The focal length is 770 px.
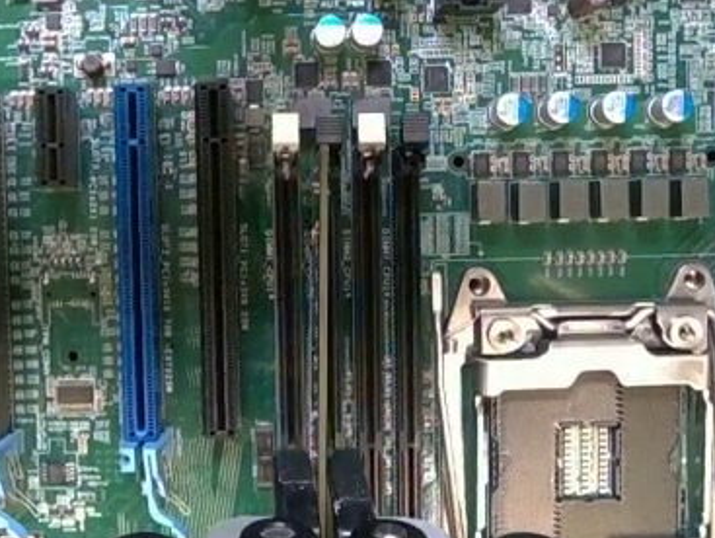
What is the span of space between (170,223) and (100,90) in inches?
1.54

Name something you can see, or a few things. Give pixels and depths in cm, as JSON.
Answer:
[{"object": "CPU socket", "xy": [589, 441], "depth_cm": 20.9}, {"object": "ram", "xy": [326, 326], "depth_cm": 19.7}]

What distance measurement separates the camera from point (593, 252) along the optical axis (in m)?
0.209

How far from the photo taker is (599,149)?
0.207 metres

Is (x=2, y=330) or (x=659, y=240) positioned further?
(x=659, y=240)

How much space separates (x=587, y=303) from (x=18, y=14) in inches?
6.56

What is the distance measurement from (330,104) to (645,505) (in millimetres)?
133

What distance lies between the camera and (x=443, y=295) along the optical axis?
0.204 meters

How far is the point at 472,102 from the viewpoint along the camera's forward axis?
8.00 inches

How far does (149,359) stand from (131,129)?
0.058 meters

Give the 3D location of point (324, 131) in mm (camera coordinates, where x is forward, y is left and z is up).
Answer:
(181, 8, 32)

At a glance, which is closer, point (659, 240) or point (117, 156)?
point (117, 156)

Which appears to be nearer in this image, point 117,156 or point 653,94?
point 117,156

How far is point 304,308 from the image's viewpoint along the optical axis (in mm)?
199

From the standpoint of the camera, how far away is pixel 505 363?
20.0cm

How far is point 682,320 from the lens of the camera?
0.206 metres

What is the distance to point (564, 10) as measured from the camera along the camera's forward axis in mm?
205

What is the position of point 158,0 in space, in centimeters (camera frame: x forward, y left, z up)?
(19.3, 5.2, 7.0)
